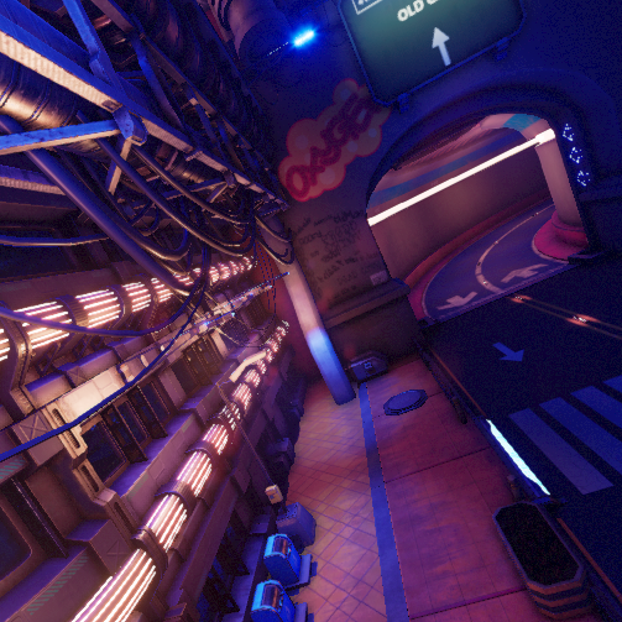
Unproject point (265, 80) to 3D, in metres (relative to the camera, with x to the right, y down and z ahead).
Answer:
(-2.48, -11.99, 21.89)

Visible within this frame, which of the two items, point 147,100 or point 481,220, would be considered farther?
point 481,220

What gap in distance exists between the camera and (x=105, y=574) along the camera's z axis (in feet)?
20.3

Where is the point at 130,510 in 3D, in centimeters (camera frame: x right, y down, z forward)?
(-358, 395, 737)

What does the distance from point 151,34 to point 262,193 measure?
22.7 ft

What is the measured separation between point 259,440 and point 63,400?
9783mm

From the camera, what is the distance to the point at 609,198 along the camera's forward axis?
77.8 ft

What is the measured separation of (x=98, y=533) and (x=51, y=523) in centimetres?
80

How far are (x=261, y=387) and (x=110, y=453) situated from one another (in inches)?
399

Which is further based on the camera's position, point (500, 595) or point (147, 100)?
point (500, 595)

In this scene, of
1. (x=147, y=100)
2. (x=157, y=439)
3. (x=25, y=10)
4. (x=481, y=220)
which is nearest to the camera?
(x=25, y=10)

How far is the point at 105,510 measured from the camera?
6542mm

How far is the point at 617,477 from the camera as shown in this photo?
986cm

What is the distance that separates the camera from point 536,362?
16958 mm

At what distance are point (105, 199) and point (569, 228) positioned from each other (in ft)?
108

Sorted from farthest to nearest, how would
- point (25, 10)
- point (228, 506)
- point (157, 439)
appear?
point (228, 506) → point (157, 439) → point (25, 10)

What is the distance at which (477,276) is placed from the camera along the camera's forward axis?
116ft

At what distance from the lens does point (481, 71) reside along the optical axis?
21620mm

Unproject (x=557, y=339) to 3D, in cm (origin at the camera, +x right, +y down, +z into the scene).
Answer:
(1095, 136, 1814)

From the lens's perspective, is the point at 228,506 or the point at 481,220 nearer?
the point at 228,506

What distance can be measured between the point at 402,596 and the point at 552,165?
3190 centimetres

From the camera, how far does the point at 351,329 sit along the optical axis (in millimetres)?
23974

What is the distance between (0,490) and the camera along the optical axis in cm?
586
